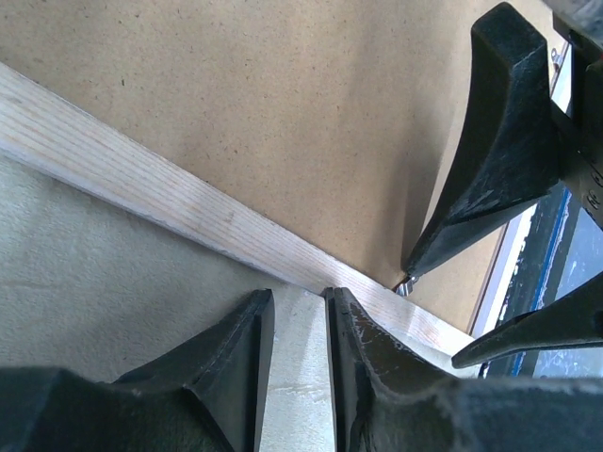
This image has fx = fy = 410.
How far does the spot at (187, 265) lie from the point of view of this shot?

5.1 inches

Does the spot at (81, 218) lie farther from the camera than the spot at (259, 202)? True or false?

false

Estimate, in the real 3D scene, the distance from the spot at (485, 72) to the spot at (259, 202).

3.1 inches

